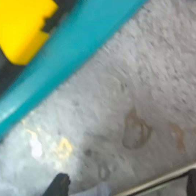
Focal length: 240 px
Relative to the camera, the spot at pixel (17, 56) sits at a depth of 86 millimeters.
The spot at pixel (22, 76) is at a depth of 101 millimeters.
The straight-line distance between the spot at pixel (193, 47) and the spot at pixel (60, 94) is 63 millimeters.
The straight-line distance between the spot at pixel (45, 166) and the spot at pixel (17, 56) is 54 millimeters.
From the lens, the spot at pixel (193, 47) is about 102 millimeters away.
